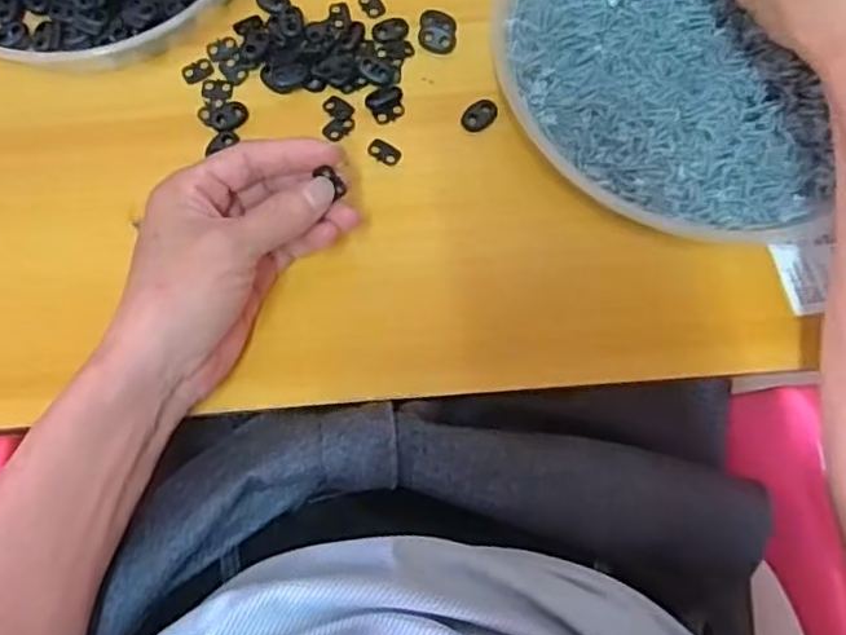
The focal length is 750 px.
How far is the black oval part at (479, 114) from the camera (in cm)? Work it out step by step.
Opposite edges: (461, 116), (498, 116)
Physical size ~ 2.1 cm
Size in pixels = 498 - 461 = 37 px
Depth = focal length * physical size / size in pixels = 750 * 2.1 / 37 = 42.6 cm
